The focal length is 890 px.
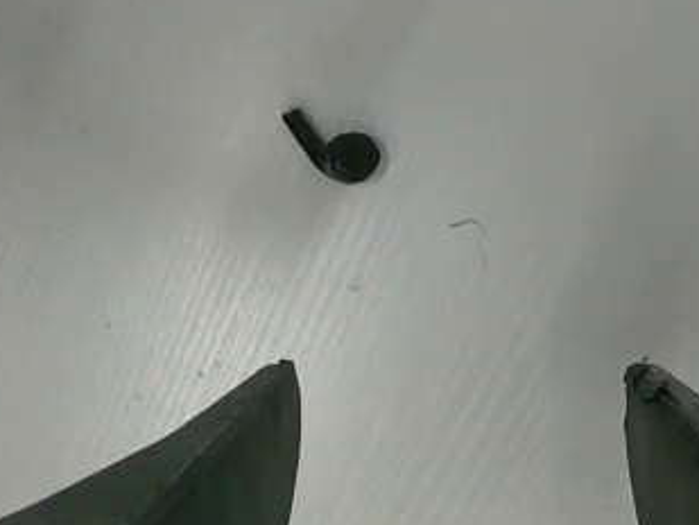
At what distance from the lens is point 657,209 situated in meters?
0.25

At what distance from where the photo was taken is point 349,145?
265 mm

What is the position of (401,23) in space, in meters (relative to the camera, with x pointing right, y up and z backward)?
(0.016, 0.071, -0.265)

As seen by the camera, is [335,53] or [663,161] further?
[335,53]

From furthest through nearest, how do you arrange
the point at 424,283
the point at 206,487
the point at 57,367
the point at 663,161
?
the point at 57,367 > the point at 424,283 > the point at 663,161 > the point at 206,487

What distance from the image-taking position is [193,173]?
285mm

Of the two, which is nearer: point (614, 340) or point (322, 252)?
point (614, 340)

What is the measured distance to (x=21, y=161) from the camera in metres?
0.30

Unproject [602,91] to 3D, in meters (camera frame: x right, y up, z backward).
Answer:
(0.074, 0.050, -0.252)

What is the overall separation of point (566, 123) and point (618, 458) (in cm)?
10.2

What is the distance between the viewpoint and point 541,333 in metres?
0.26

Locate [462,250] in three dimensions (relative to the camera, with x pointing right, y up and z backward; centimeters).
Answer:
(3.5, 0.4, -26.5)

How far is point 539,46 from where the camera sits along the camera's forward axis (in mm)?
256

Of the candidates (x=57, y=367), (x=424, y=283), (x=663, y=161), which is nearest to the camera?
(x=663, y=161)

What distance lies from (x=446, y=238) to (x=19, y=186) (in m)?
0.14

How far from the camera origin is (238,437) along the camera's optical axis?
4.38 inches

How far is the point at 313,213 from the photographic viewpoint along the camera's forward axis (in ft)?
0.91

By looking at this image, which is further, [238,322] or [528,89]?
[238,322]

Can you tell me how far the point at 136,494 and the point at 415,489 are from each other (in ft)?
0.63

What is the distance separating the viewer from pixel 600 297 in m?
0.26

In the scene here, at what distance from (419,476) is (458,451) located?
0.01 meters

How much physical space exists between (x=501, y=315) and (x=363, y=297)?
4.3cm

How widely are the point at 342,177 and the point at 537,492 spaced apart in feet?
0.37
